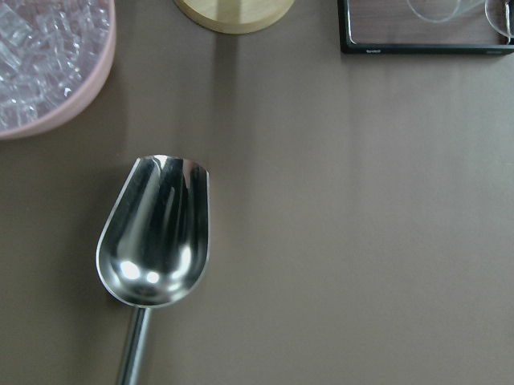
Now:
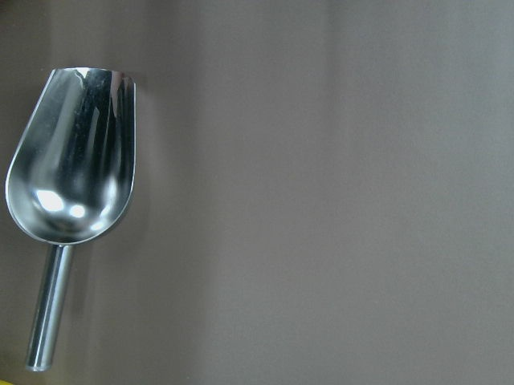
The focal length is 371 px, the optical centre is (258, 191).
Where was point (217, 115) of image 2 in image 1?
[264, 196]
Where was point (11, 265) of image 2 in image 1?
[75, 327]
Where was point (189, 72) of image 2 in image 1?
[243, 163]
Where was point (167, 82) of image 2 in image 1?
[225, 169]
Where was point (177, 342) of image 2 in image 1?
out of view
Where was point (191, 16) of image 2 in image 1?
[245, 120]
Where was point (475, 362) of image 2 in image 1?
out of view
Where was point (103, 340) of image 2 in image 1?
out of view
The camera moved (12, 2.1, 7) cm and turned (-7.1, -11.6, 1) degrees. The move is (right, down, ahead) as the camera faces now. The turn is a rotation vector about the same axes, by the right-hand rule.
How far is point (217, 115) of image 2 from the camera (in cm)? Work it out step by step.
Match in image 1: (264, 196)
Lens distortion: small
Without the rotation = (264, 196) rotated by (7.1, 11.6, -1) degrees = (340, 148)
Shift in x = 340 - 217 = 123 px
Pixels from centre = 340 - 258 = 82 px
Depth = (focal length × move right - pixels from centre × move ahead) / shift = (371 × 12 - 82 × 7) / 123 = (4452 - 574) / 123 = 3878 / 123 = 31.5 cm
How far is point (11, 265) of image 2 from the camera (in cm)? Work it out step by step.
Match in image 1: (75, 327)
Lens distortion: small
Without the rotation = (75, 327) rotated by (7.1, 11.6, -1) degrees = (167, 271)
Shift in x = 167 - 11 = 156 px
Pixels from centre = 167 - 258 = -91 px
Depth = (focal length × move right - pixels from centre × move ahead) / shift = (371 × 12 - (-91) × 7) / 156 = (4452 - (-637)) / 156 = 5089 / 156 = 32.6 cm
